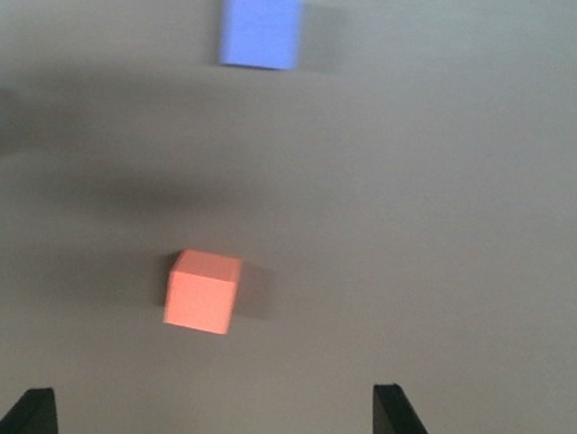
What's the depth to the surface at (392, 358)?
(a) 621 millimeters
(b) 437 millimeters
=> (a) 621 millimeters
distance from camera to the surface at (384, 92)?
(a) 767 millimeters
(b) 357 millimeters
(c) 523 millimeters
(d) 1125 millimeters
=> (c) 523 millimeters
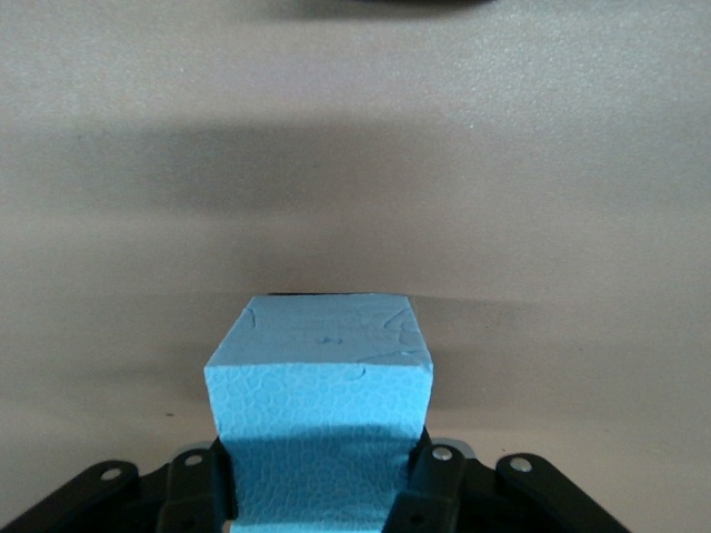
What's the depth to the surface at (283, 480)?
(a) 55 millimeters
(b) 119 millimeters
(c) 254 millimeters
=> (b) 119 millimeters
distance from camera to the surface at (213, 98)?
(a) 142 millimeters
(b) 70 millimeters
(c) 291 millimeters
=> (a) 142 millimeters
